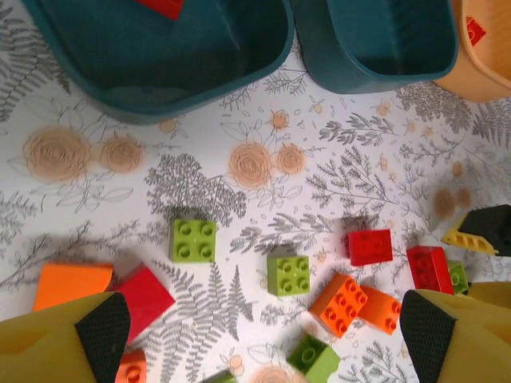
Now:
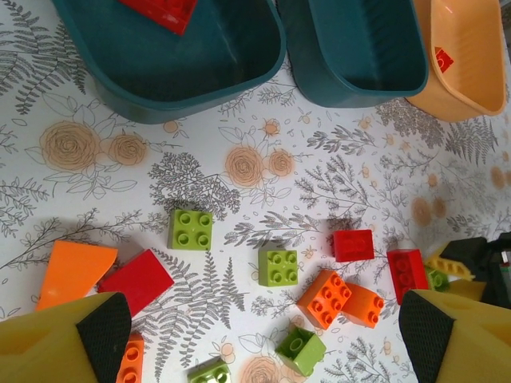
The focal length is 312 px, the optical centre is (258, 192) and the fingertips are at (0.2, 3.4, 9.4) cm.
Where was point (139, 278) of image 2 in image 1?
[137, 299]
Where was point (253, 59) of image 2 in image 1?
[257, 45]
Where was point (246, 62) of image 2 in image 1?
[249, 48]
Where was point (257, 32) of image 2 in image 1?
[261, 13]
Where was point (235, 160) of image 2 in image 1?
[240, 159]
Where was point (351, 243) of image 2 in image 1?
[367, 245]
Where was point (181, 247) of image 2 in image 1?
[183, 260]
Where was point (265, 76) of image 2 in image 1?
[271, 66]
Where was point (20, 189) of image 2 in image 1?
[5, 205]
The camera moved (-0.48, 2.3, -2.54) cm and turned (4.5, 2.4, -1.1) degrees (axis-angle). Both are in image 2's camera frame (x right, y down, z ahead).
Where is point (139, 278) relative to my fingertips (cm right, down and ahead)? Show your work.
In image 1: (137, 299)
Lens distortion: small
Without the rotation = (137, 299) rotated by (-4.5, -2.4, 1.1) degrees = (115, 327)
Parallax in y = 327 - 278 = 49 px
Pixels from centre = 327 - 192 = 135 px
Depth = (focal length * move down - pixels from centre * move ahead) / parallax = (312 * 2.3 - 135 * (-2.54)) / 49 = (717.6 - (-342.9)) / 49 = 1060.5 / 49 = 21.6 cm
Right of the camera = (x - centre x) * depth / focal length = (139 - 258) * 21.6 / 312 = -8.2 cm
Down from the camera = (y - centre y) * depth / focal length = (278 - 192) * 21.6 / 312 = 6.0 cm
From the fingertips = (right, down, depth) - fingertips = (-8.2, 6.0, 21.6) - (0.2, 3.4, 9.4) = (-8.4, 2.6, 12.2) cm
Is that point where the fingertips would close? no
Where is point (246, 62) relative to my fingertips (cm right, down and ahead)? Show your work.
In image 1: (249, 48)
Lens distortion: small
Without the rotation = (249, 48) rotated by (-4.5, -2.4, 1.1) degrees = (239, 76)
Parallax in y = 76 - 62 = 14 px
Pixels from centre = 76 - 192 = -116 px
Depth = (focal length * move down - pixels from centre * move ahead) / parallax = (312 * 2.3 - (-116) * (-2.54)) / 14 = (717.6 - 294.64) / 14 = 422.96 / 14 = 30.2 cm
Right of the camera = (x - centre x) * depth / focal length = (246 - 258) * 30.2 / 312 = -1.2 cm
Down from the camera = (y - centre y) * depth / focal length = (62 - 192) * 30.2 / 312 = -12.6 cm
From the fingertips = (right, down, depth) - fingertips = (-1.2, -12.6, 30.2) - (0.2, 3.4, 9.4) = (-1.4, -16.0, 20.8) cm
Is that point where the fingertips would close? no
